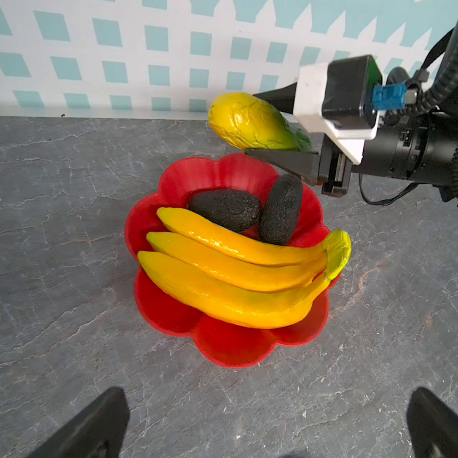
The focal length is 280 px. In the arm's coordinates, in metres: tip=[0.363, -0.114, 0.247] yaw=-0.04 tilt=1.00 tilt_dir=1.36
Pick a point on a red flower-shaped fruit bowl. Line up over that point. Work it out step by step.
Red flower-shaped fruit bowl: pixel (234, 346)
Going straight down, the gripper lands at: (203, 413)
Gap right in the picture ~ 0.023 m
Gap up in the picture ~ 0.056 m
Picture right, in the arm's axes = (cos(yaw), sin(yaw)) = (cos(-0.04), sin(-0.04)) = (0.999, -0.040)
Picture up, in the arm's axes = (-sin(yaw), cos(yaw)) = (0.040, 0.999)
Move = gap right * picture right + gap up * picture up = 0.023 * (0.999, -0.040) + 0.056 * (0.040, 0.999) = (0.025, 0.055) m
Goal = tip + move = (0.363, -0.114) + (0.025, 0.055) = (0.388, -0.059) m
Distance to move = sqrt(0.025**2 + 0.055**2) = 0.060 m
Lined up before moving (within 0.02 m)? 0.060 >= 0.02, so no
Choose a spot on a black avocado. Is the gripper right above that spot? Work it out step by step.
Black avocado: pixel (229, 207)
Going straight down, the gripper lands at: (203, 413)
Gap right in the picture ~ 0.006 m
Gap up in the picture ~ 0.204 m
Picture right, in the arm's axes = (cos(yaw), sin(yaw)) = (cos(-0.04), sin(-0.04)) = (0.999, -0.040)
Picture up, in the arm's axes = (-sin(yaw), cos(yaw)) = (0.040, 0.999)
Move = gap right * picture right + gap up * picture up = 0.006 * (0.999, -0.040) + 0.204 * (0.040, 0.999) = (0.014, 0.204) m
Goal = tip + move = (0.363, -0.114) + (0.014, 0.204) = (0.377, 0.090) m
Distance to move = sqrt(0.014**2 + 0.204**2) = 0.204 m
Lined up (within 0.02 m)? 0.204 >= 0.02, so no
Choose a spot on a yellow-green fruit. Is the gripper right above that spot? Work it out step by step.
Yellow-green fruit: pixel (242, 118)
Going straight down, the gripper lands at: (203, 413)
Gap right in the picture ~ 0.000 m
Gap up in the picture ~ 0.212 m
Picture right, in the arm's axes = (cos(yaw), sin(yaw)) = (cos(-0.04), sin(-0.04)) = (0.999, -0.040)
Picture up, in the arm's axes = (-sin(yaw), cos(yaw)) = (0.040, 0.999)
Move = gap right * picture right + gap up * picture up = 0.000 * (0.999, -0.040) + 0.212 * (0.040, 0.999) = (0.008, 0.212) m
Goal = tip + move = (0.363, -0.114) + (0.008, 0.212) = (0.371, 0.098) m
Distance to move = sqrt(0.008**2 + 0.212**2) = 0.212 m
Lined up (within 0.02 m)? 0.212 >= 0.02, so no
